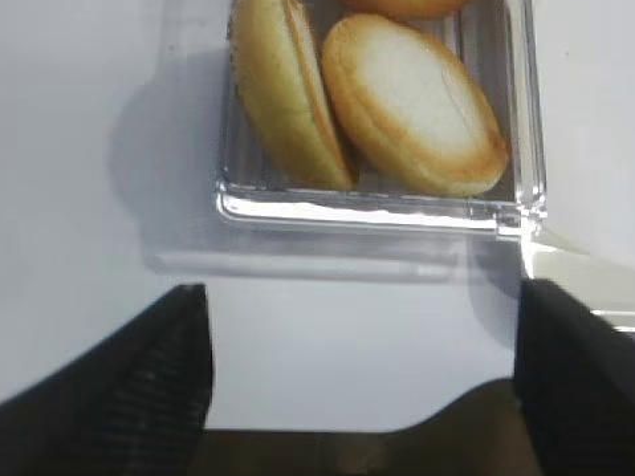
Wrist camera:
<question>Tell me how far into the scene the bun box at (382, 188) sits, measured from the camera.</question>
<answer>0.259 meters</answer>
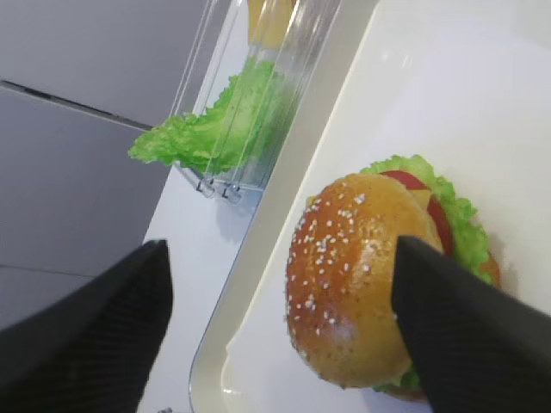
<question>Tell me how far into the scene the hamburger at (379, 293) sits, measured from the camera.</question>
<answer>0.152 meters</answer>
